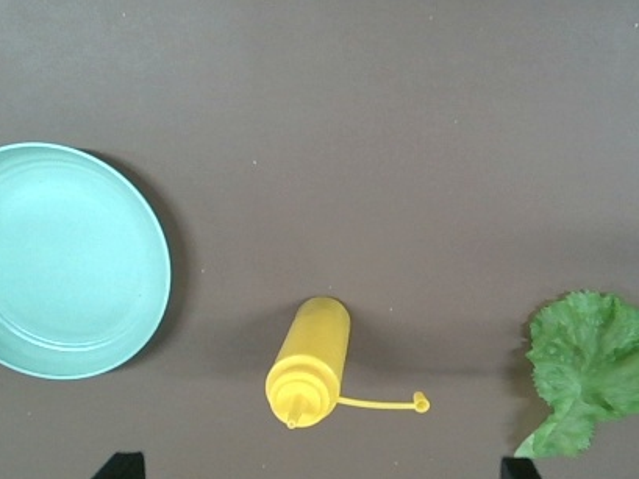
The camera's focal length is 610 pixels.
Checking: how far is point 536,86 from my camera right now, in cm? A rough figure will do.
~46 cm

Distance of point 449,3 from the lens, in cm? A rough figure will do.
~46 cm

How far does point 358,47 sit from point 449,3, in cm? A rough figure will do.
~8 cm

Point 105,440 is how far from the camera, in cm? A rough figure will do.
~56 cm

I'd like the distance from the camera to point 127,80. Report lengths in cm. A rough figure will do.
~49 cm

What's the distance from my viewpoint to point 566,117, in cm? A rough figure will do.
~47 cm

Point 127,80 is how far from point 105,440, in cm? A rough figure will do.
~32 cm

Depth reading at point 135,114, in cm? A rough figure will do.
~50 cm

